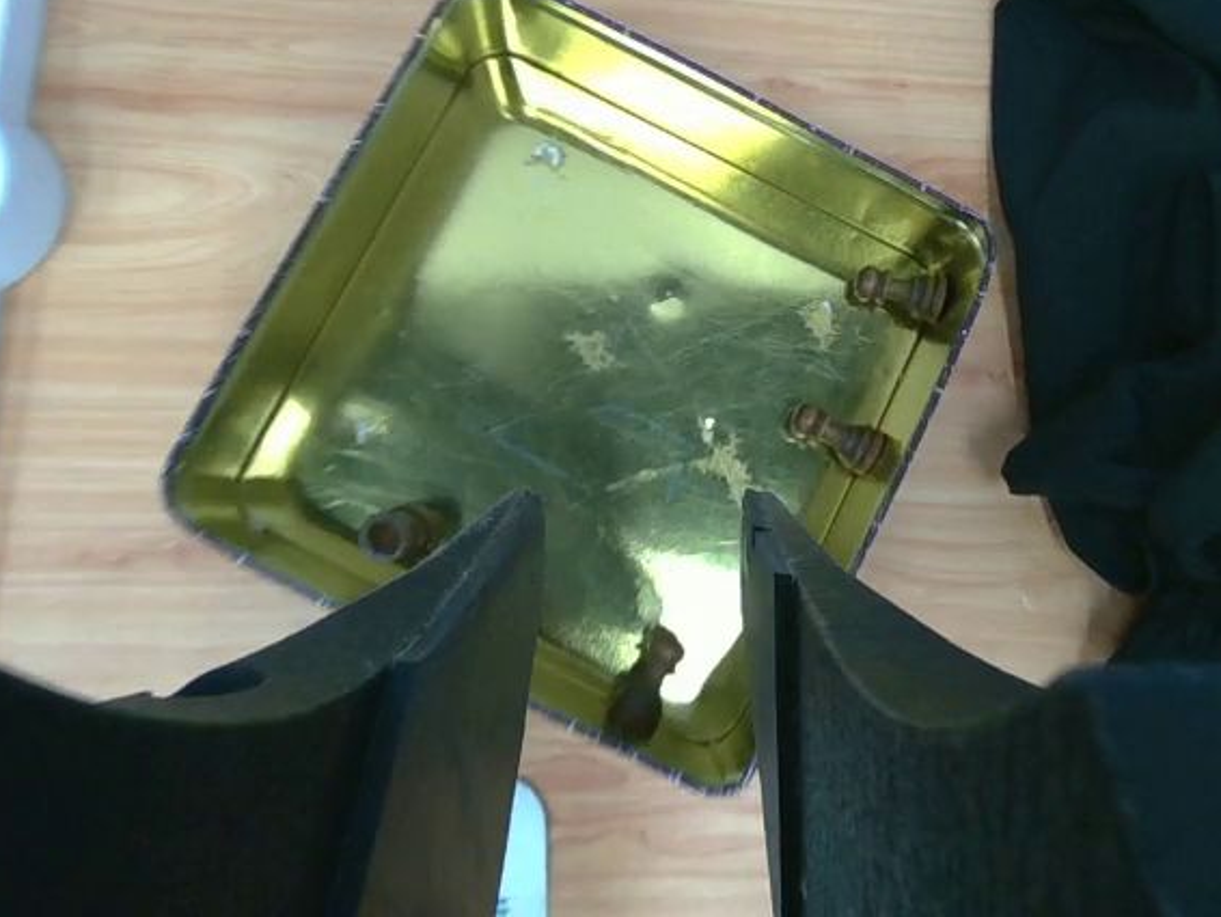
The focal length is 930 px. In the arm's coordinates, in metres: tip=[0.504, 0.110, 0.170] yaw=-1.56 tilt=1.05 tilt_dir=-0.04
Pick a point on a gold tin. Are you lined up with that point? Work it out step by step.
Gold tin: pixel (555, 318)
Where the gripper would land if lowered straight down: (622, 539)
Gap right in the image ≈ -0.022 m
Gap up in the image ≈ 0.069 m
Image right, in the arm's axes = (cos(yaw), sin(yaw)) = (cos(-1.56), sin(-1.56)) = (0.011, -1.000)
Image up, in the arm's axes = (-sin(yaw), cos(yaw)) = (1.000, 0.011)
Move = gap right * image right + gap up * image up = -0.022 * (0.011, -1.000) + 0.069 * (1.000, 0.011) = (0.069, 0.023) m
New position = tip + move = (0.504, 0.110) + (0.069, 0.023) = (0.573, 0.133) m
Distance to move = sqrt(0.069^2 + 0.023^2) = 0.073 m
Lined up (within 0.02 m)? 0.073 >= 0.02, so no
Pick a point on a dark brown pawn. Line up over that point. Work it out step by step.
Dark brown pawn: pixel (630, 721)
Where the gripper would land if lowered straight down: (622, 539)
Gap right in the image ≈ 0.002 m
Gap up in the image ≈ -0.050 m
Image right, in the arm's axes = (cos(yaw), sin(yaw)) = (cos(-1.56), sin(-1.56)) = (0.011, -1.000)
Image up, in the arm's axes = (-sin(yaw), cos(yaw)) = (1.000, 0.011)
Move = gap right * image right + gap up * image up = 0.002 * (0.011, -1.000) + (-0.050) * (1.000, 0.011) = (-0.050, -0.003) m
New position = tip + move = (0.504, 0.110) + (-0.050, -0.003) = (0.454, 0.107) m
Distance to move = sqrt((-0.050)^2 + (-0.003)^2) = 0.050 m
Lined up before the move (within 0.02 m)? 0.050 >= 0.02, so no
